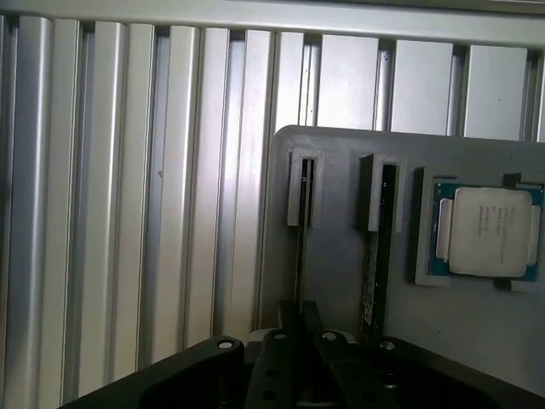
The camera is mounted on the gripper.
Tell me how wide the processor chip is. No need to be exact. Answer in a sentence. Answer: My estimate is 4 centimetres.
